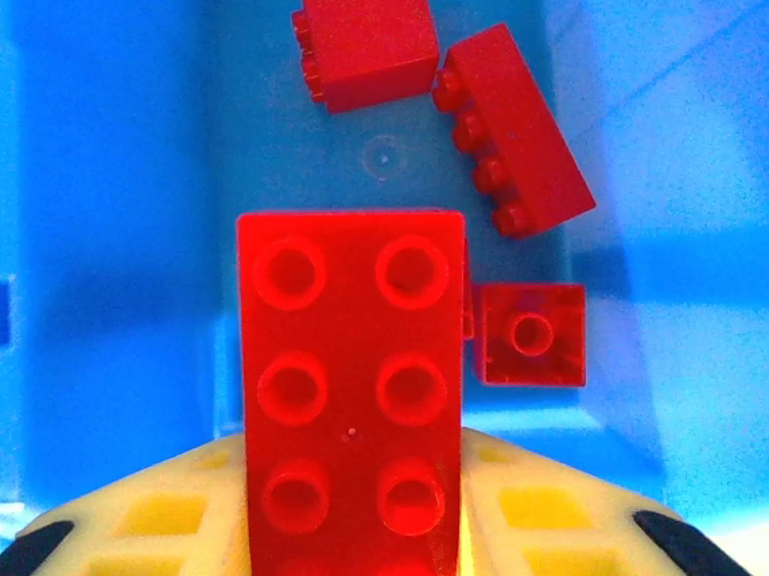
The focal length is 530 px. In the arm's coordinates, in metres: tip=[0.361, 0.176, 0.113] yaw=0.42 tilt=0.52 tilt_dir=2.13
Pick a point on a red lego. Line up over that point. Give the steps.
Red lego: at (352, 388)
Going straight down, the gripper lands at: (351, 459)
Gap right in the image ≈ 0.002 m
Gap up in the image ≈ 0.017 m
Image right, in the arm's axes = (cos(yaw), sin(yaw)) = (cos(0.42), sin(0.42)) = (0.913, 0.408)
Image up, in the arm's axes = (-sin(yaw), cos(yaw)) = (-0.408, 0.913)
Move = gap right × image right + gap up × image up = 0.002 × (0.913, 0.408) + 0.017 × (-0.408, 0.913) = (-0.005, 0.016) m
Target = tip + move = (0.361, 0.176) + (-0.005, 0.016) = (0.356, 0.192) m
Distance to move = √((-0.005)² + 0.016²) = 0.017 m
Lined up before the move (within 0.02 m)? 0.017 < 0.02, so yes
